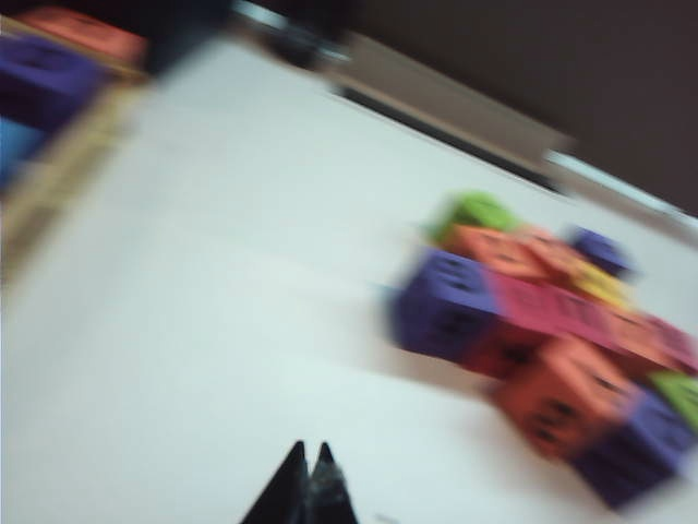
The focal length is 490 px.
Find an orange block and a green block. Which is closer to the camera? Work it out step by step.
Orange block: pixel (570, 397), depth ≈ 28.9 cm
Green block: pixel (677, 388), depth ≈ 34.4 cm
Compare the depths: 28.9 < 34.4
Closer: orange block
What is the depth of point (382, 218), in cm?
43.7
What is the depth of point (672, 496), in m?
0.34
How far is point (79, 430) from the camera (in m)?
0.20
